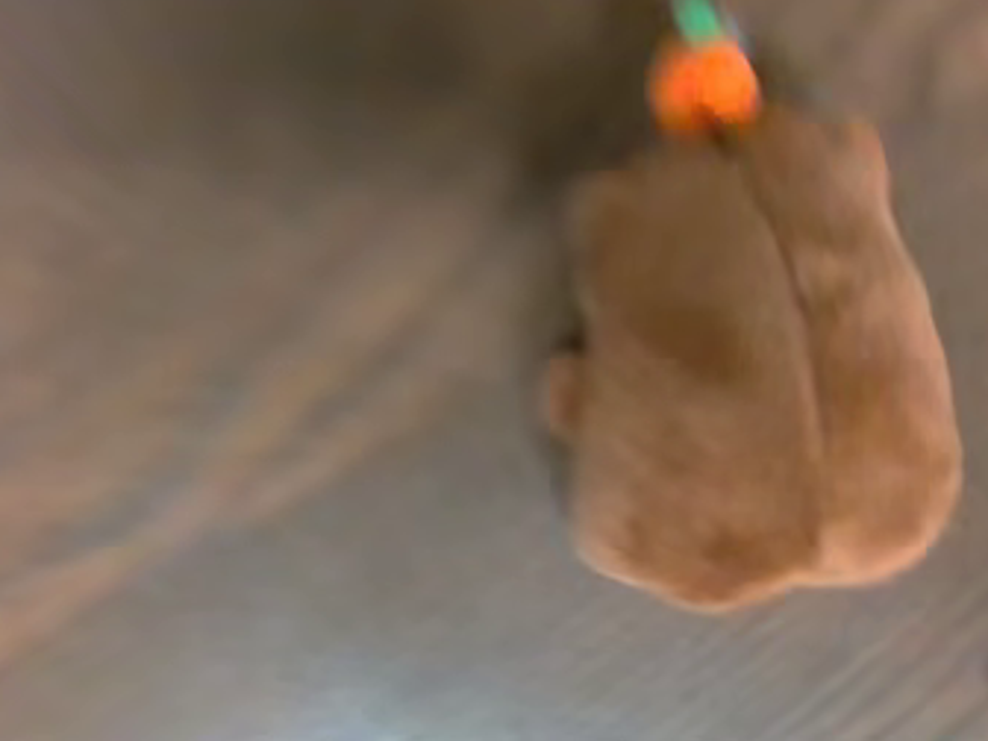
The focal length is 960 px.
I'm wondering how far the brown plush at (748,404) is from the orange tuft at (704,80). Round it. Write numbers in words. Eight centimetres.
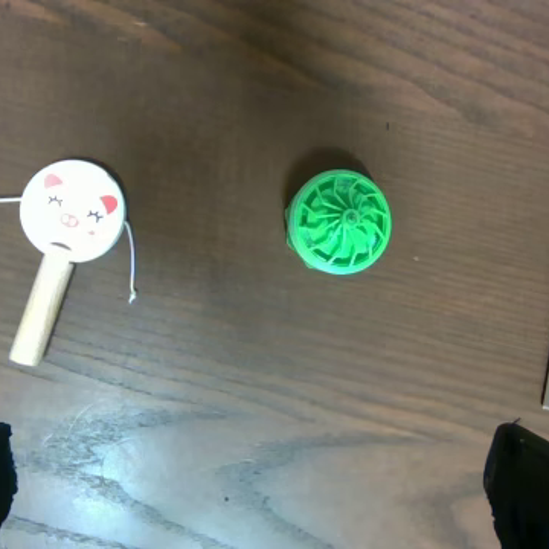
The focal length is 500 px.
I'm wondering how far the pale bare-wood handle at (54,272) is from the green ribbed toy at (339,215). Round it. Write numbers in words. Fourteen centimetres.
